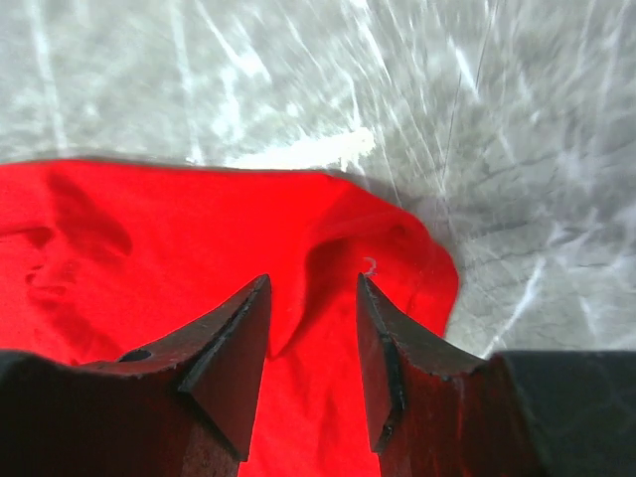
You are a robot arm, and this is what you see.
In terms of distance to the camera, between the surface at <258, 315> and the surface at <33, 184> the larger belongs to the surface at <33, 184>.
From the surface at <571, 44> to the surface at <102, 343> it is 34.1 centimeters.
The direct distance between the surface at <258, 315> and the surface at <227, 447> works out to 4.4 centimeters.
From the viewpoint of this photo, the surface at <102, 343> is 29.9 centimeters away.
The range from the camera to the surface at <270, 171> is 19.8 centimeters.
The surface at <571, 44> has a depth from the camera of 13.6 centimeters.
